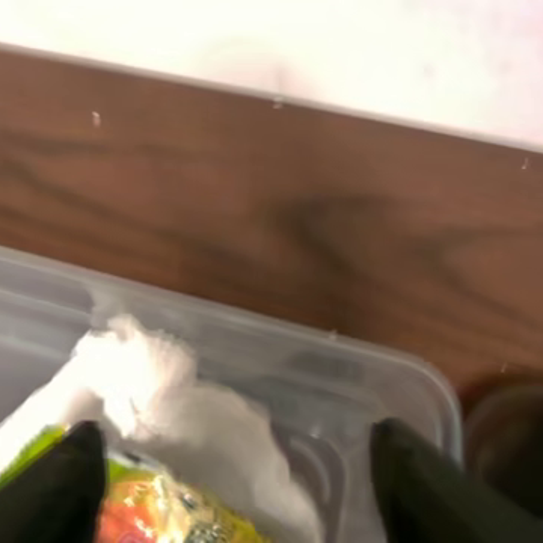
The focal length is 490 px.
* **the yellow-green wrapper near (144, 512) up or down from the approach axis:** down
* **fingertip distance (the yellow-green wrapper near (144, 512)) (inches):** 4.6
